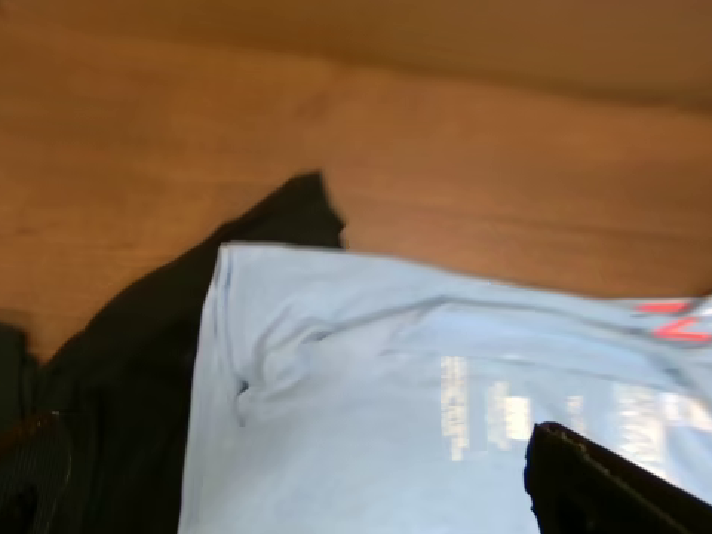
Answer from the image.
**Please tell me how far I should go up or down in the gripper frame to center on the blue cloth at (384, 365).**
232mm down.

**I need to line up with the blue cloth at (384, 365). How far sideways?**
86mm right.

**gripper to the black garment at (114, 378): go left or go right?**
Left.

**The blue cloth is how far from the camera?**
About 490mm.

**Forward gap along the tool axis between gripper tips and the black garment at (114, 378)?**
About 295mm.

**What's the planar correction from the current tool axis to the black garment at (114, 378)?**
178mm left; 226mm down.

